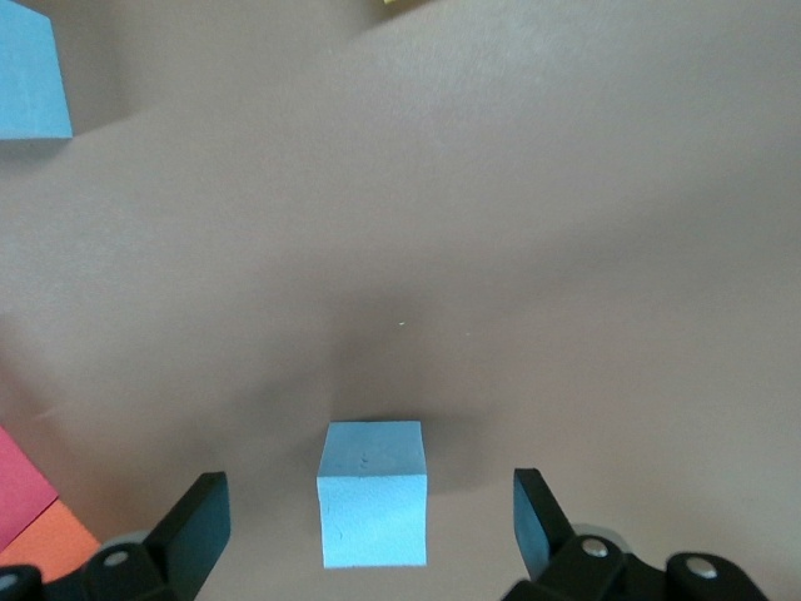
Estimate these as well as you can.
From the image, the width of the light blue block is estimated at 6cm.
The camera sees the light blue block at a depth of 26cm.
